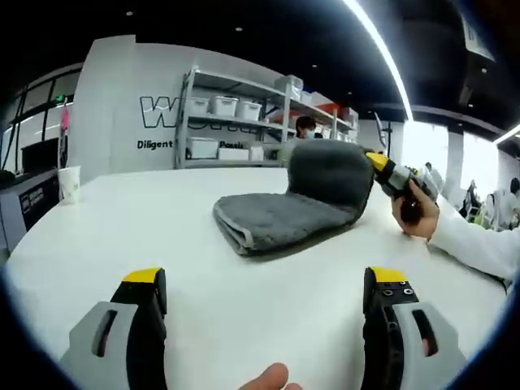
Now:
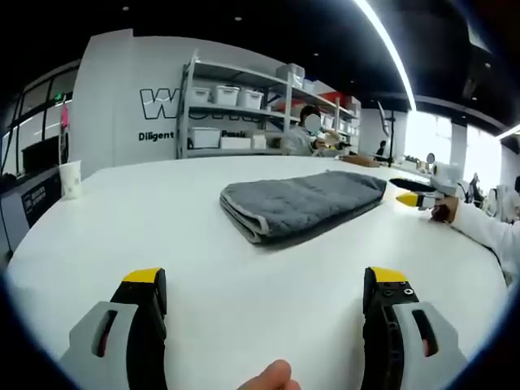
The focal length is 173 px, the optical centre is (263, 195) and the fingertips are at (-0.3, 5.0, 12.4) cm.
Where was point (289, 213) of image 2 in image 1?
[276, 227]
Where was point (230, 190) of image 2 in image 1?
[222, 203]
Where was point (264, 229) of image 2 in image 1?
[249, 242]
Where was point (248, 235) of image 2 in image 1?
[235, 247]
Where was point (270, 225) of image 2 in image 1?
[254, 239]
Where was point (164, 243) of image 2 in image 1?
[161, 252]
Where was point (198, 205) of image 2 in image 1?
[194, 217]
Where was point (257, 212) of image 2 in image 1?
[244, 225]
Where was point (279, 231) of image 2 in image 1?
[263, 245]
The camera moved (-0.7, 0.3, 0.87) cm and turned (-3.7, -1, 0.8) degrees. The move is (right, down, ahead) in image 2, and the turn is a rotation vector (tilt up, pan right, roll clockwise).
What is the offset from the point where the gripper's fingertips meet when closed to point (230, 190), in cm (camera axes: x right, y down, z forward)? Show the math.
In image 1: (222, 203)
Lens distortion: small
Corrected for the turn = (222, 203) rotated by (3.7, 1, -0.8) degrees = (225, 192)
Shift in x = 225 - 230 = -5 px, too small to triangulate
Depth by eye ≈ 26.9 cm
Right of the camera = (x - centre x) × depth / focal length = (230 - 263) × 26.9 / 173 = -5.1 cm
Down from the camera = (y - centre y) × depth / focal length = (190 - 195) × 26.9 / 173 = -0.8 cm
Offset = (right, down, depth) - fingertips = (-5.1, -0.8, 26.9) - (-0.3, 5.0, 12.4) = (-4.8, -5.8, 14.5) cm
Would the fingertips close on that exact spot? no
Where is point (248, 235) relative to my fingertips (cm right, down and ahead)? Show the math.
In image 1: (235, 247)
Lens distortion: small
Corrected for the turn = (235, 247) rotated by (3.7, 1, -0.8) degrees = (239, 235)
Shift in x = 239 - 248 = -9 px, too small to triangulate
Depth by eye ≈ 19.0 cm
Right of the camera = (x - centre x) × depth / focal length = (248 - 263) × 19.0 / 173 = -1.6 cm
Down from the camera = (y - centre y) × depth / focal length = (235 - 195) × 19.0 / 173 = 4.4 cm
Offset = (right, down, depth) - fingertips = (-1.6, 4.4, 19.0) - (-0.3, 5.0, 12.4) = (-1.3, -0.6, 6.6) cm
Would the fingertips close on that exact spot? no
